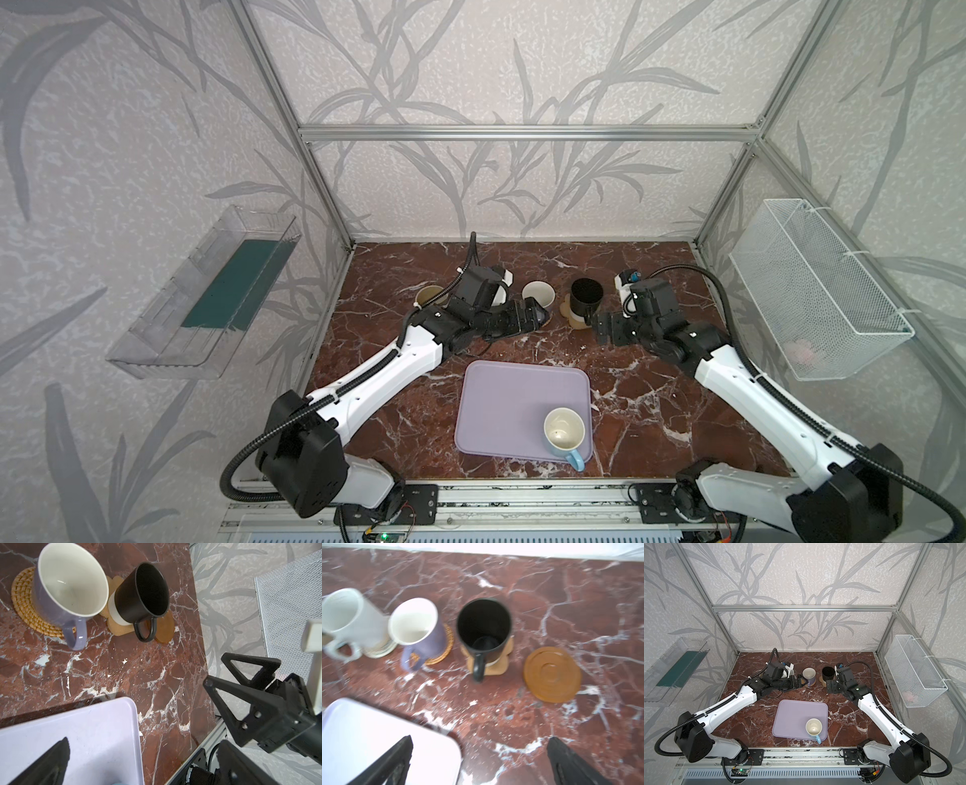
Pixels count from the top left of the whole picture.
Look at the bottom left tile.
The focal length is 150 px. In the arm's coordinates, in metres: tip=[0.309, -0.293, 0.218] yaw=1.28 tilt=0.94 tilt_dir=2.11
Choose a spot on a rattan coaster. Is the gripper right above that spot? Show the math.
Rattan coaster: pixel (24, 602)
Going straight down, the gripper lands at: (53, 715)
Offset right in the picture ≈ -0.052 m
Offset up in the picture ≈ 0.154 m
Picture right, in the arm's axes = (cos(yaw), sin(yaw)) = (cos(1.28), sin(1.28)) = (0.287, 0.958)
Picture up, in the arm's axes = (-sin(yaw), cos(yaw)) = (-0.958, 0.287)
Move = offset right × picture right + offset up × picture up = -0.052 × (0.287, 0.958) + 0.154 × (-0.958, 0.287) = (-0.162, -0.006) m
Target = tip + move = (0.309, -0.293) + (-0.162, -0.006) = (0.147, -0.299) m
Length of the move = √((-0.162)² + (-0.006)²) = 0.162 m
Lined up (within 0.02 m)? 0.162 ≥ 0.02, so no
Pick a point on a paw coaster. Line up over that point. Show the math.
Paw coaster: pixel (116, 629)
Going straight down, the gripper lands at: (53, 715)
Offset right in the picture ≈ 0.108 m
Offset up in the picture ≈ 0.156 m
Picture right, in the arm's axes = (cos(yaw), sin(yaw)) = (cos(1.28), sin(1.28)) = (0.287, 0.958)
Picture up, in the arm's axes = (-sin(yaw), cos(yaw)) = (-0.958, 0.287)
Move = offset right × picture right + offset up × picture up = 0.108 × (0.287, 0.958) + 0.156 × (-0.958, 0.287) = (-0.118, 0.148) m
Target = tip + move = (0.309, -0.293) + (-0.118, 0.148) = (0.191, -0.145) m
Length of the move = √((-0.118)² + 0.148²) = 0.189 m
Lined up before the move (within 0.02 m)? 0.189 ≥ 0.02, so no
